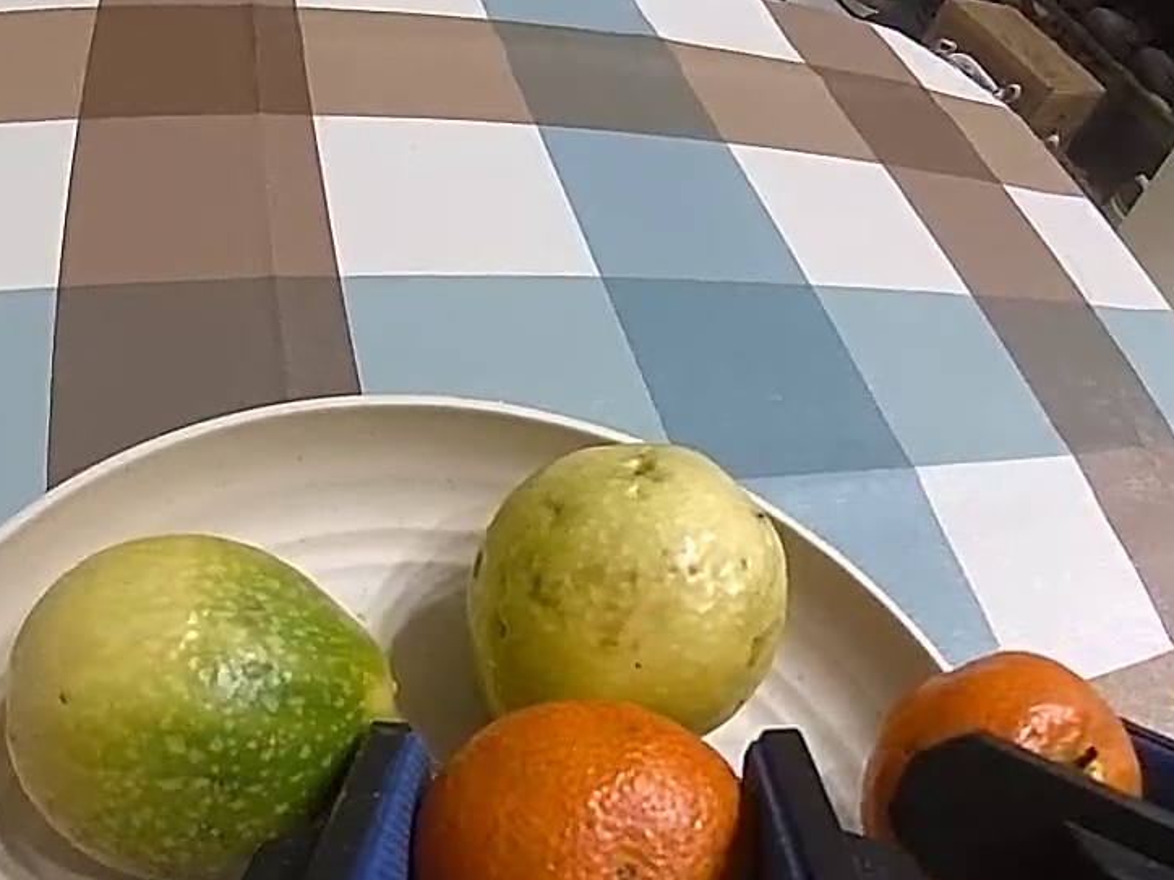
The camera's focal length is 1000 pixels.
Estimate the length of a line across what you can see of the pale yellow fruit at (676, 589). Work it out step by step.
True size ≈ 5.6 cm
Opposite edges: (470, 571), (790, 599)
Apparent size = √((790 - 470)² + (599 - 571)²) = 321 px
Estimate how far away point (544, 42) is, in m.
0.358
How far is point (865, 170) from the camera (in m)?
0.376
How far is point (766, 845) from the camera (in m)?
0.105
